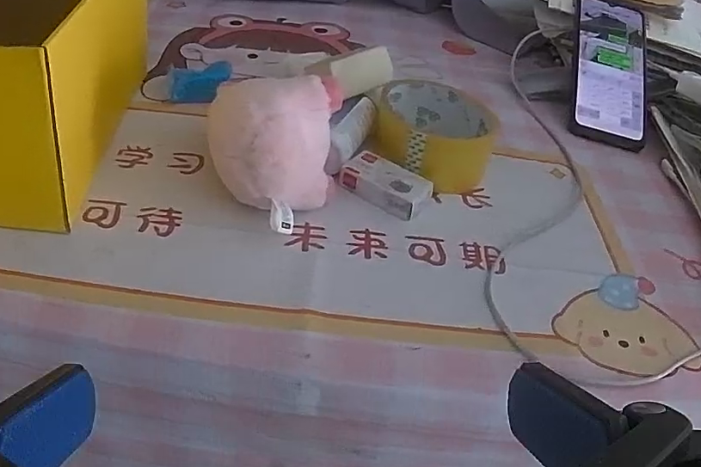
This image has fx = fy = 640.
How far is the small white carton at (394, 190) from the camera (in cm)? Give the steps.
True span: about 5.8 cm
Endpoints: (345, 164), (423, 205)
Apparent span = sqrt((423 - 345)^2 + (205 - 164)^2) = 88 px
Distance = focal length * true span / apparent span = 640 * 5.8 / 88 = 42.2 cm
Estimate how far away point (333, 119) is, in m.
0.428
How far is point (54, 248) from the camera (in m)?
0.346
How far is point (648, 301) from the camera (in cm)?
35.9
